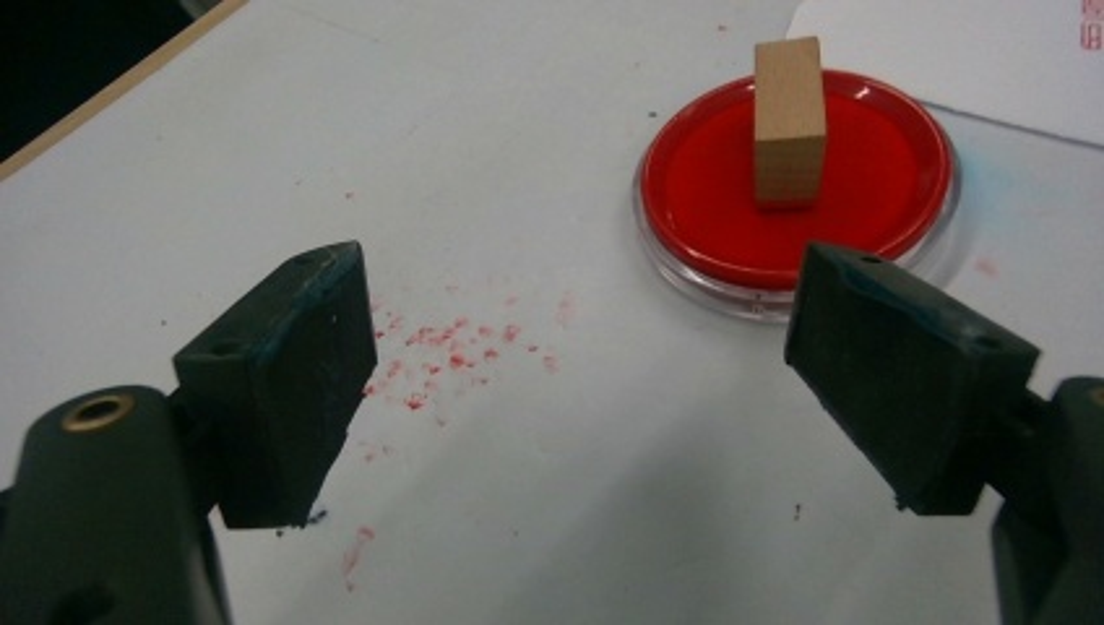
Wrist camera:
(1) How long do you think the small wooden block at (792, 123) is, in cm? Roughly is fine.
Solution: approx. 4 cm
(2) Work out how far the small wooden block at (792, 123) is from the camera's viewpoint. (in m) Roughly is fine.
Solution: approx. 0.13 m
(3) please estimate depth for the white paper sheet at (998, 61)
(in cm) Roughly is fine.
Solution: approx. 16 cm
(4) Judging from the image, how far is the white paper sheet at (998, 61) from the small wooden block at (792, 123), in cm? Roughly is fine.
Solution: approx. 9 cm
